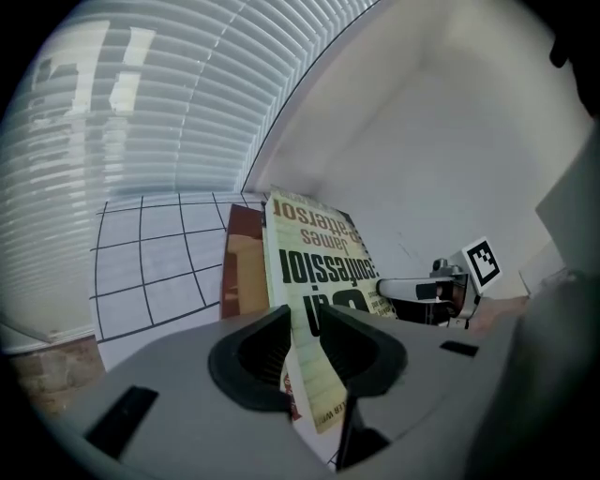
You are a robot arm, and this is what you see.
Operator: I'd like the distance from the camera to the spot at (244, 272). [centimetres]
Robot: 17.8 cm
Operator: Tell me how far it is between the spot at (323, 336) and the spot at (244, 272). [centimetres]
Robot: 12.9 cm
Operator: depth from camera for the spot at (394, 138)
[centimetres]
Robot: 33.8 cm
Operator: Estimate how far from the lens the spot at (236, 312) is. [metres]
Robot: 0.143 m
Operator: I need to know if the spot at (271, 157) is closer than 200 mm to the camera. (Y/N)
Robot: N
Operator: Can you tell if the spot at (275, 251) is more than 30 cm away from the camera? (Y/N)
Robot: N
